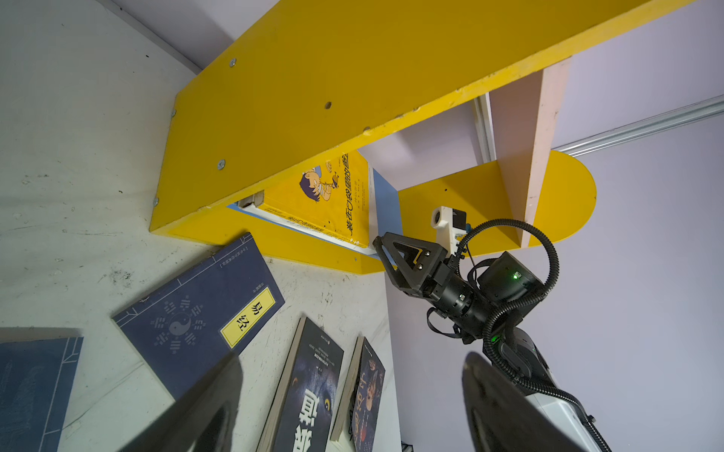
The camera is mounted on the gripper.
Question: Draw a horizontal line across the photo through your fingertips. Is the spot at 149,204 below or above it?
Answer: Above

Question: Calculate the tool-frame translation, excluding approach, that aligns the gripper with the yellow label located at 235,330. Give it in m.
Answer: 0.168 metres to the left / 0.202 metres down

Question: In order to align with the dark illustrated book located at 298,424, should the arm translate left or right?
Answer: Left

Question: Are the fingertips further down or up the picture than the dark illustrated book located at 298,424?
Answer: Up

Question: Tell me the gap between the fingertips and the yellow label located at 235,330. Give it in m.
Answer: 0.331 metres

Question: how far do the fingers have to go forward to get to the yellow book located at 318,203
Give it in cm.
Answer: 22.6 centimetres

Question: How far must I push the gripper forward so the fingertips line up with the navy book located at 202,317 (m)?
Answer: 0.184 metres

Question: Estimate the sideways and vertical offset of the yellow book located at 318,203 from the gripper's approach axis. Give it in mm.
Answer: 42 millimetres to the left / 31 millimetres down

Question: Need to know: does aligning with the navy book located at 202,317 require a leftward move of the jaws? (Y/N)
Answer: Y

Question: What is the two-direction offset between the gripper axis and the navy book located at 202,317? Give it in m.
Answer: 0.194 metres to the left / 0.161 metres down

